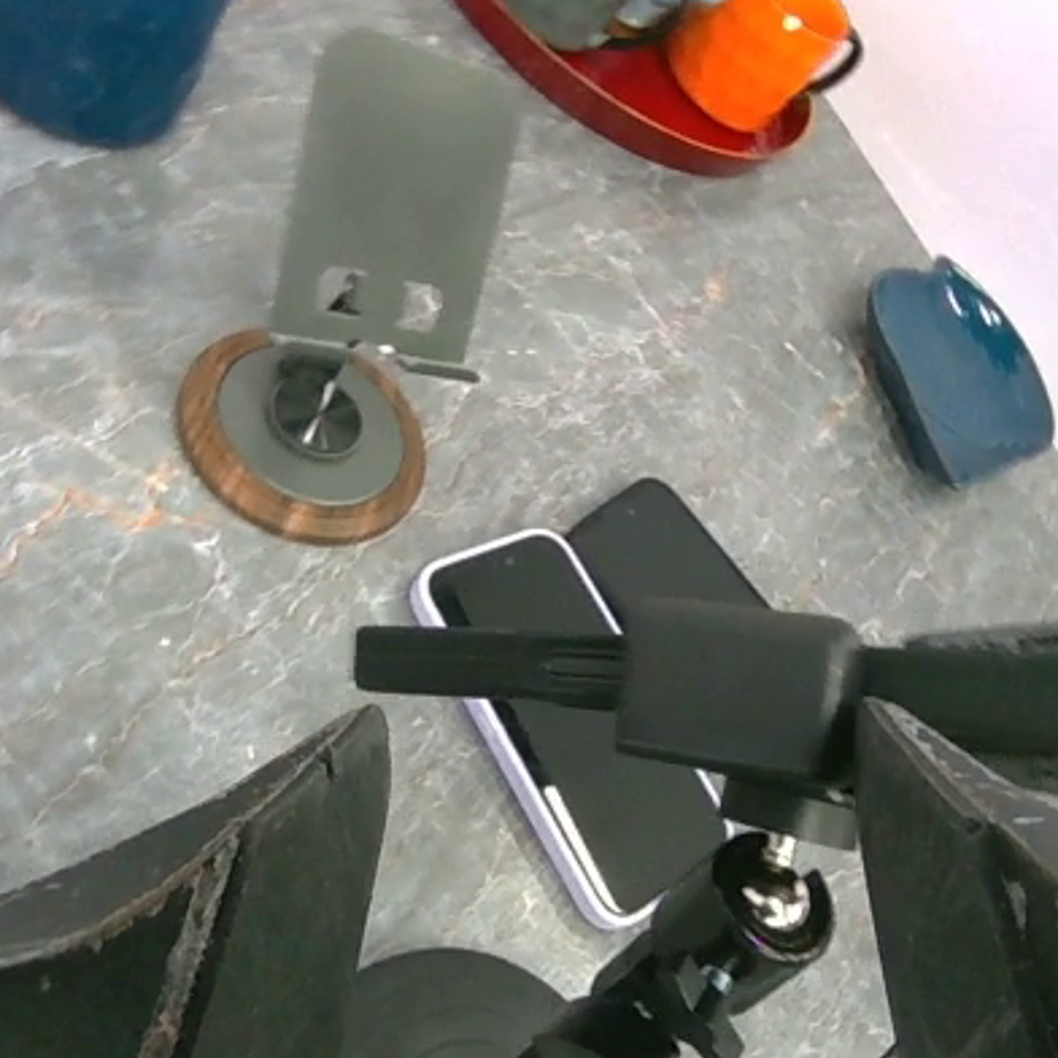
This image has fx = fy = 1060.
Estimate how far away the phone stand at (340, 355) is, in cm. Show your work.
Physical size ≈ 16.6 cm
Endpoints: (267, 529), (464, 65)
Size in the image = √((464 - 267)² + (529 - 65)²) = 504 px
Distance from the camera = focal length × physical size / size in the image = 1060 × 16.6 / 504 = 34.9 cm
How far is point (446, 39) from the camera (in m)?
0.568
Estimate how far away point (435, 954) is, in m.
0.331
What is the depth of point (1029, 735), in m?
0.149
